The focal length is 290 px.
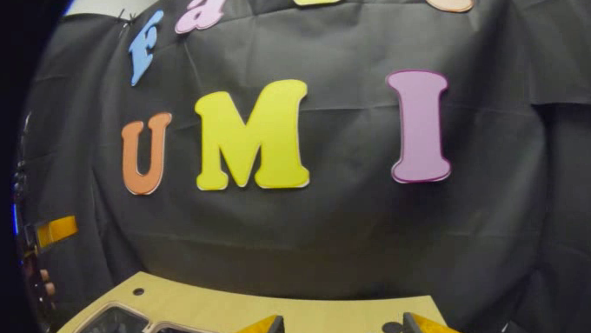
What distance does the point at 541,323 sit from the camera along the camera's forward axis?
503 mm

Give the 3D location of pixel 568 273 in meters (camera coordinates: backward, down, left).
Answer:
(-0.462, 0.295, -0.754)

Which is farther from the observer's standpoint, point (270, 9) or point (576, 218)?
point (270, 9)

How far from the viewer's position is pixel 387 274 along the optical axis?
680 millimetres

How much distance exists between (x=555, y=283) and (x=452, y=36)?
857 mm

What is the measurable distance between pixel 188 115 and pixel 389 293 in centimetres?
82.3

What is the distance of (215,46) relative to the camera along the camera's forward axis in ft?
2.523

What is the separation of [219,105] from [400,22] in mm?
548

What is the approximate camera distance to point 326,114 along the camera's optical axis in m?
0.700

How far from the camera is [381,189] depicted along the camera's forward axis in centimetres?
67.0

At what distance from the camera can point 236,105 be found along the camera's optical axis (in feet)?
2.490

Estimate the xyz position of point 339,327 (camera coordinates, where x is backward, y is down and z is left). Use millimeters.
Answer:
(-578, 433, -95)

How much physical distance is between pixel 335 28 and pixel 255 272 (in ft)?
2.621

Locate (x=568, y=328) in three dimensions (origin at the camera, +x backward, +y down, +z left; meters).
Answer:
(-0.387, 0.479, -0.767)

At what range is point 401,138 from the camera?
0.657 metres

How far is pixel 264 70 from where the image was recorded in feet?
2.397

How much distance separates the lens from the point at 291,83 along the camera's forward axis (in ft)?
2.348

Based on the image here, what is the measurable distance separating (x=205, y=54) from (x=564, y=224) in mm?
1183

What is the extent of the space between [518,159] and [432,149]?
0.264 metres

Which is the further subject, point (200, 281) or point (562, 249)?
point (200, 281)

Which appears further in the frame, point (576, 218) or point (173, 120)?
point (173, 120)
